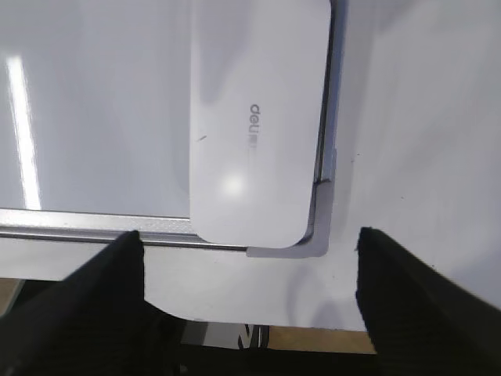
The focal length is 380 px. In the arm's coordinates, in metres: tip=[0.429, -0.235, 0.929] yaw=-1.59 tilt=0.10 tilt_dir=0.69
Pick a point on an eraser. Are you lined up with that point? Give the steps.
Eraser: at (258, 117)
Spot straight below the gripper: (255, 175)
Offset right in the picture ≈ 0.000 m
Offset up in the picture ≈ 0.028 m
Picture right, in the arm's axes = (cos(yaw), sin(yaw)) = (cos(-1.59), sin(-1.59)) = (-0.019, -1.000)
Picture up, in the arm's axes = (-sin(yaw), cos(yaw)) = (1.000, -0.019)
Move = offset right × picture right + offset up × picture up = 0.000 × (-0.019, -1.000) + 0.028 × (1.000, -0.019) = (0.028, -0.001) m
New position = tip + move = (0.429, -0.235) + (0.028, -0.001) = (0.457, -0.236) m
Length of the move = √(0.028² + (-0.001)²) = 0.028 m
Lined up (within 0.02 m)? 0.028 ≥ 0.02, so no
